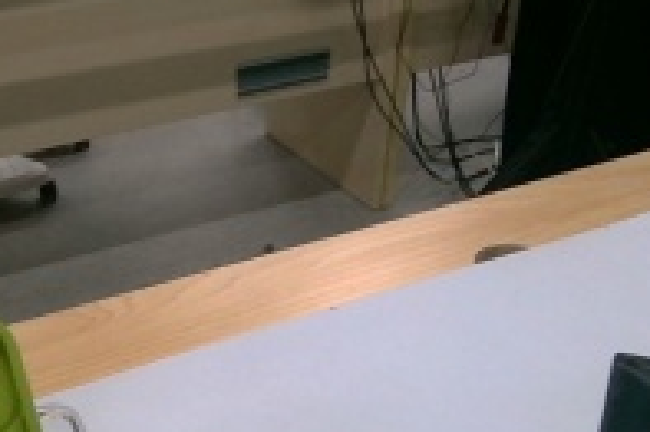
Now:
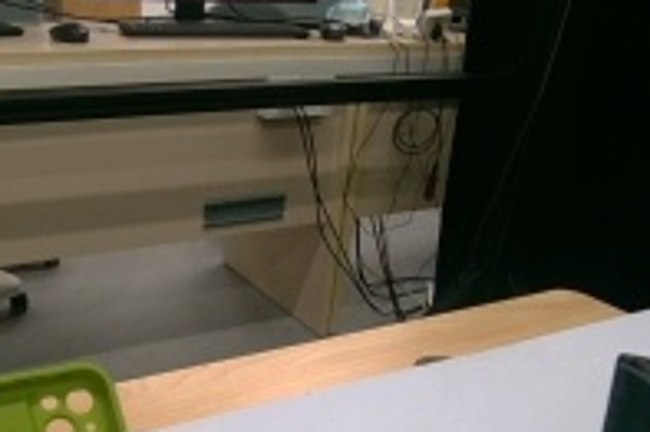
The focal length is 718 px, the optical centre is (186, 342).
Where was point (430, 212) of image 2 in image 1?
[498, 60]
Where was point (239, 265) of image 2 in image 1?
[283, 135]
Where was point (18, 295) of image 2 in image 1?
[46, 183]
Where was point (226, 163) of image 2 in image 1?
[258, 16]
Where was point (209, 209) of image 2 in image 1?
[242, 73]
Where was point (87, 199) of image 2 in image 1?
[103, 71]
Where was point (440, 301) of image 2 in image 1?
[508, 168]
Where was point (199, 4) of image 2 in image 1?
out of view
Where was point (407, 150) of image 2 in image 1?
out of view
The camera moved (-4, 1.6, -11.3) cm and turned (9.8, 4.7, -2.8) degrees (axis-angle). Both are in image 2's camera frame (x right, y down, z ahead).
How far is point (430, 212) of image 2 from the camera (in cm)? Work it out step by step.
Match in image 1: (498, 60)
Lens distortion: small
Without the rotation = (498, 60) rotated by (-9.8, -4.7, 2.8) degrees = (427, 213)
Parallax in x = 427 - 430 = -3 px, too small to triangulate
Estimated depth ~ 189.4 cm
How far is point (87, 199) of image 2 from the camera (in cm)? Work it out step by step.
Match in image 1: (103, 71)
Lens distortion: small
Without the rotation = (103, 71) rotated by (-9.8, -4.7, 2.8) degrees = (58, 197)
Parallax in x = 58 - 87 = -29 px
Pixels from centre = 58 - 186 = -128 px
Depth = (focal length * move right - pixels from centre * move ahead) / parallax = (718 * (-4) - (-128) * (-11.3)) / (-29) = (-2872 - 1446.4) / (-29) = -4318.4 / (-29) = 148.9 cm
